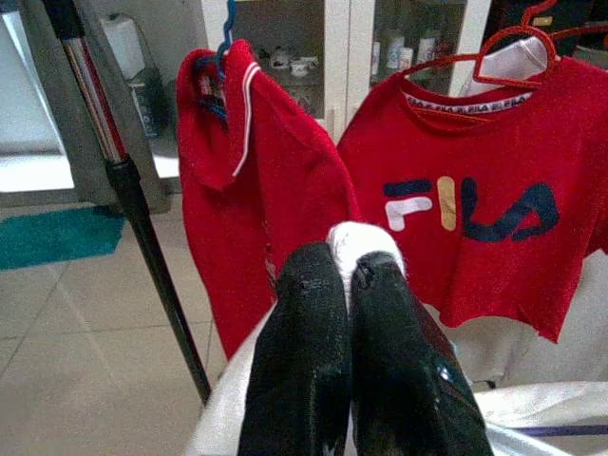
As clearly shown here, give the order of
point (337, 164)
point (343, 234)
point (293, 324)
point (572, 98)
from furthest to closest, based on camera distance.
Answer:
1. point (572, 98)
2. point (337, 164)
3. point (343, 234)
4. point (293, 324)

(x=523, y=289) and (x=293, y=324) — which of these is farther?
(x=523, y=289)

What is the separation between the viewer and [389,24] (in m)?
1.063

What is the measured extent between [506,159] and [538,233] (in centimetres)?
10.9

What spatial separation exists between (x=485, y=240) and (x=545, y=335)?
0.542 ft

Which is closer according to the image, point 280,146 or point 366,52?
point 280,146

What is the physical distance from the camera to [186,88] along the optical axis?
42.1 cm

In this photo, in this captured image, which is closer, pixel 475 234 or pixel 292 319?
pixel 292 319

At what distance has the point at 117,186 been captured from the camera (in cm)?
42.0

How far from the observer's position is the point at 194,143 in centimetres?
43.5

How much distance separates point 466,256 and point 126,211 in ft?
1.454

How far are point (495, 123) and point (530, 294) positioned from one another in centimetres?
24.9

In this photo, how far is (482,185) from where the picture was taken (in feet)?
1.643

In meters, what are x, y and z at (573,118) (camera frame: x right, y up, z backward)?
(0.291, 0.122, -0.424)

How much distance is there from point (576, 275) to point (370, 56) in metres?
0.749

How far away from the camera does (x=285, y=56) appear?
109.7cm

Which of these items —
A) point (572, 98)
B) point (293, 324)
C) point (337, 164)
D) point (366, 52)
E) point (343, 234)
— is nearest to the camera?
point (293, 324)

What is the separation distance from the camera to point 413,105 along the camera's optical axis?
51.0cm

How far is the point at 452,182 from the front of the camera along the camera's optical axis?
524 millimetres

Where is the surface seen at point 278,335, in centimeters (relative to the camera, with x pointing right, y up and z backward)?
(-0.5, -1.8, -6.5)

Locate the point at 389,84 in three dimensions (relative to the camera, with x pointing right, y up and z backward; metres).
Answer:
(0.108, 0.192, -0.512)

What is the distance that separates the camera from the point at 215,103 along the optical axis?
1.345 ft

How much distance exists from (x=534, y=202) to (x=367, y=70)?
0.690m
